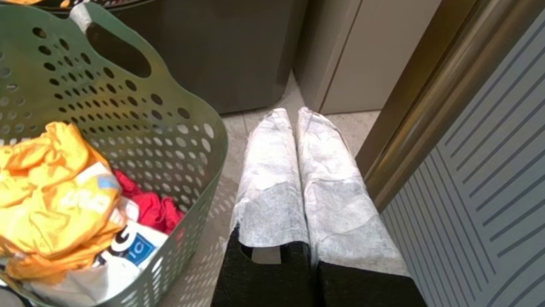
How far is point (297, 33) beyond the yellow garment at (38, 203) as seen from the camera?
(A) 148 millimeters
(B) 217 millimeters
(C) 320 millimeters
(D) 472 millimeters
A
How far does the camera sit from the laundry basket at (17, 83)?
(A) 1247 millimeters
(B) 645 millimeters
B
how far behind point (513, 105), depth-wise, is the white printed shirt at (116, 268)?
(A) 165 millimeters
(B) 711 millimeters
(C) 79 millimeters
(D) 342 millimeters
D
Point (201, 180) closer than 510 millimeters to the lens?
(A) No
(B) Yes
A
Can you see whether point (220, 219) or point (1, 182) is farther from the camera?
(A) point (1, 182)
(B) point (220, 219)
B
